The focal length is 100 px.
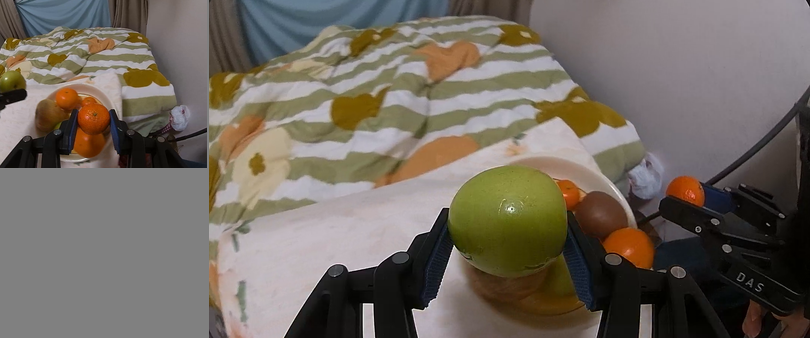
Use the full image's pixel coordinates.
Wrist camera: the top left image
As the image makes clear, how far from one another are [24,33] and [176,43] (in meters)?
1.85

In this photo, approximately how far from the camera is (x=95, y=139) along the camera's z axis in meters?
0.15

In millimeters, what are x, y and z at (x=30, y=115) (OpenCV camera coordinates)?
(-219, 97, 247)

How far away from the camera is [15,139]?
19.2 centimetres

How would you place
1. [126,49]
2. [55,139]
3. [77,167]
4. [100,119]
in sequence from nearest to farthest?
[55,139]
[100,119]
[77,167]
[126,49]

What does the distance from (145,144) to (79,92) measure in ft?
0.79

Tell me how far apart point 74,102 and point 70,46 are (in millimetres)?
734

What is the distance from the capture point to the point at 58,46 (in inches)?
34.69

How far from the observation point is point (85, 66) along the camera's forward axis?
26.51 inches

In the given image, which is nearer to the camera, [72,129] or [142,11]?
[72,129]

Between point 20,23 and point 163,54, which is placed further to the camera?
point 20,23

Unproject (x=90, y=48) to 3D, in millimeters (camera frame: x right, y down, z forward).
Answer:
(-92, -260, 732)

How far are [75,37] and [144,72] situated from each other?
29.54 inches

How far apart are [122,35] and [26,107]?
35.17 inches

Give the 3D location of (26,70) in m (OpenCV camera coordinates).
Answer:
(-0.602, -0.116, 0.651)

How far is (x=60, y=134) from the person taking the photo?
2.70 inches

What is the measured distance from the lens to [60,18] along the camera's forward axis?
1149 mm

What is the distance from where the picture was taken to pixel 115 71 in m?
0.55

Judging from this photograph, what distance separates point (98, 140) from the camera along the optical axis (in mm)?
149

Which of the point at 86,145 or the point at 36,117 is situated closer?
the point at 86,145

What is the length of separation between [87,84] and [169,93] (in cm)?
35.2

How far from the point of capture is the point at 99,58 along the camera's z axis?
714 mm

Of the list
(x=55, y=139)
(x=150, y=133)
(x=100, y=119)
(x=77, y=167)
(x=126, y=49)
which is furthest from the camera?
(x=126, y=49)
